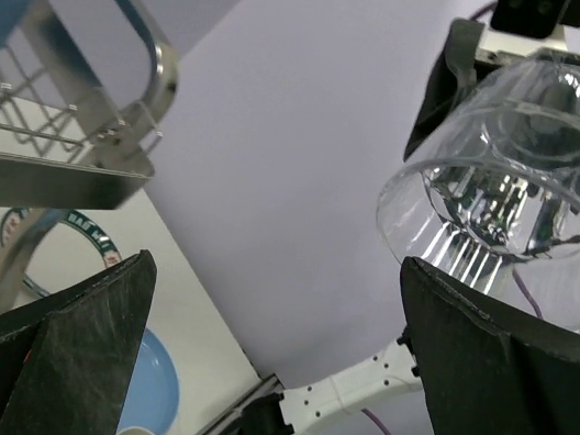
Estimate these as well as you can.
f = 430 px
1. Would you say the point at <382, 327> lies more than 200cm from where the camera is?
no
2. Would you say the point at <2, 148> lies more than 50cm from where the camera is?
yes
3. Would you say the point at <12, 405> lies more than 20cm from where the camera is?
no
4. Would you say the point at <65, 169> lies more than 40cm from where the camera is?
no
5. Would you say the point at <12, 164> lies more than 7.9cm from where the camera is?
yes
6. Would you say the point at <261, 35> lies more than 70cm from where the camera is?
yes
